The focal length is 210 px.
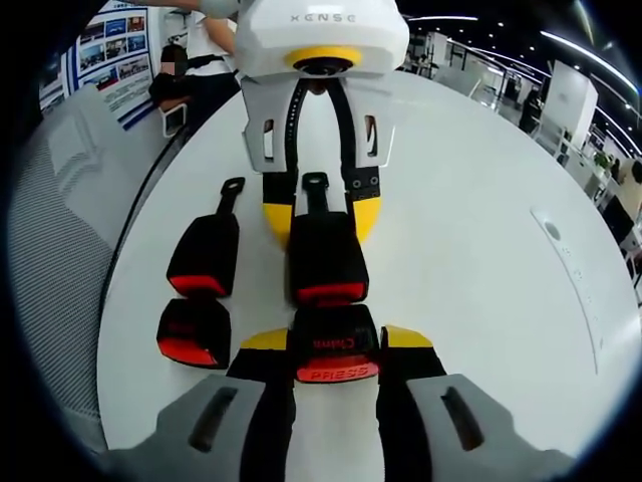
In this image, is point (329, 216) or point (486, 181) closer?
point (329, 216)

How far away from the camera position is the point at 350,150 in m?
0.128

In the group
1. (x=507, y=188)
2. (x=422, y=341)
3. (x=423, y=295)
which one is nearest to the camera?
(x=422, y=341)

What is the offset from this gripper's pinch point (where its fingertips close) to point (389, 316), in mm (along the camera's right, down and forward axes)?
(40, -6, 14)

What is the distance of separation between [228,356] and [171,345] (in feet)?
0.135

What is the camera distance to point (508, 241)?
0.181 metres

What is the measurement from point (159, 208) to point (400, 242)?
294mm

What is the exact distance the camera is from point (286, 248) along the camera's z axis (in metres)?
0.175

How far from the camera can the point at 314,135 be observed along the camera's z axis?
1.039 feet

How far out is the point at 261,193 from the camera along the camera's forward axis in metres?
0.223

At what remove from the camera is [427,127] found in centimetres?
36.7

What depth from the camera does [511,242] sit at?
18.0 centimetres

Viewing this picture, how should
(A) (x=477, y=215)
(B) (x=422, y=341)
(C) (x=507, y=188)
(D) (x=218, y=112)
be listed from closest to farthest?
(B) (x=422, y=341), (A) (x=477, y=215), (C) (x=507, y=188), (D) (x=218, y=112)

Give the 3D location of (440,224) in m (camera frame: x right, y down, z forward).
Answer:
(0.115, -0.014, 0.196)

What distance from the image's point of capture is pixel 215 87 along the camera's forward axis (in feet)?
2.461

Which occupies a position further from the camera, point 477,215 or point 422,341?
point 477,215

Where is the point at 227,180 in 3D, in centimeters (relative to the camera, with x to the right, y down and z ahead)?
(-12.4, -7.1, 23.2)

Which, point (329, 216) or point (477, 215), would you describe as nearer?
point (329, 216)

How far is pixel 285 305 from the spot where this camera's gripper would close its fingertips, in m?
0.042

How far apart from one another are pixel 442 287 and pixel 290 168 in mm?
147

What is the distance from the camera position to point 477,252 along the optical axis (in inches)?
6.82

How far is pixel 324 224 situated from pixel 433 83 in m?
1.278

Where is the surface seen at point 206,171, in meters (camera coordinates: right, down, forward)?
(-0.178, -0.097, 0.262)

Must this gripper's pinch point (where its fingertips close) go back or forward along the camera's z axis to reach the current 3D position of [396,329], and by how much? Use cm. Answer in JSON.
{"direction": "back", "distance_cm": 2.7}

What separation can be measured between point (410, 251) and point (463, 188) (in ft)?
0.482

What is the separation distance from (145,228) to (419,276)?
308mm

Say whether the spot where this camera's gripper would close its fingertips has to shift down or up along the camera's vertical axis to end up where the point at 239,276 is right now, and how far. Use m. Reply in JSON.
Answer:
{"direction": "up", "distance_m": 0.031}
